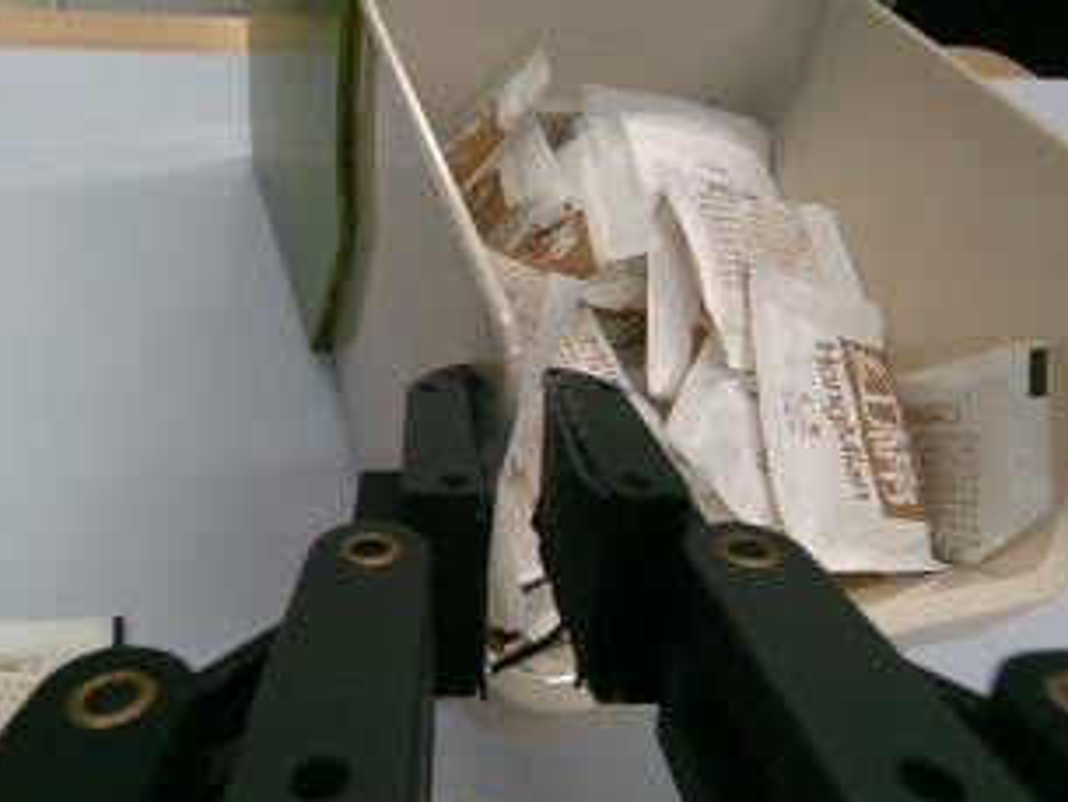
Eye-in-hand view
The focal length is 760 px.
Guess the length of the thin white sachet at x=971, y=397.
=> 3.9cm
